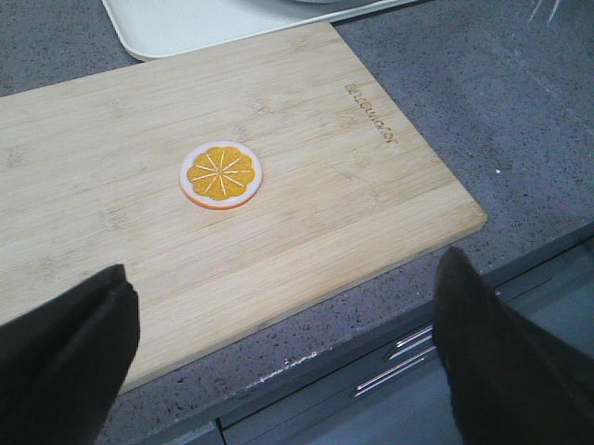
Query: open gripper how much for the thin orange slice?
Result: 5.6 centimeters.
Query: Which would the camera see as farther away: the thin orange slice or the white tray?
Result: The white tray.
